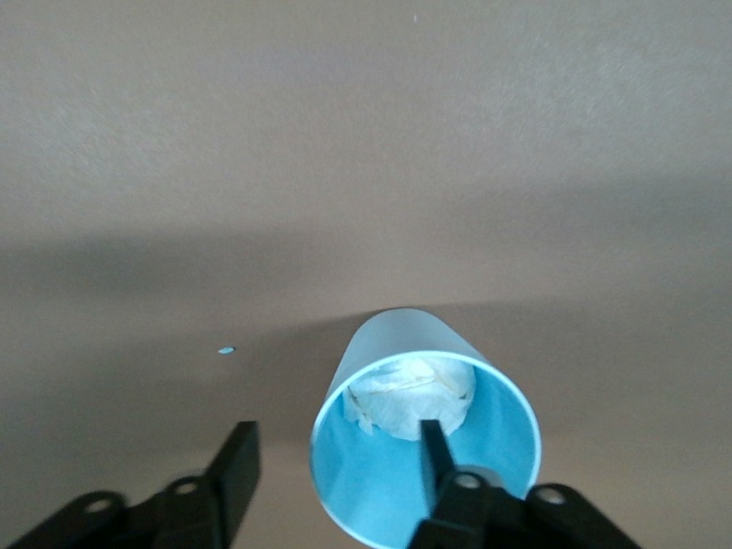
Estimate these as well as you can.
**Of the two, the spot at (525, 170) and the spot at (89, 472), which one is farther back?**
spot at (89, 472)

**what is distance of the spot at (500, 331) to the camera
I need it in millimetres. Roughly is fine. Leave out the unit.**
221

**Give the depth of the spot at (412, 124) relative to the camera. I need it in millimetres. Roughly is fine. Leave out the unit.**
199

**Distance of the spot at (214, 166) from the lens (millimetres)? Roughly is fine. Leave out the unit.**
201

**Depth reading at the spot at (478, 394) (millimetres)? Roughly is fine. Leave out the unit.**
203

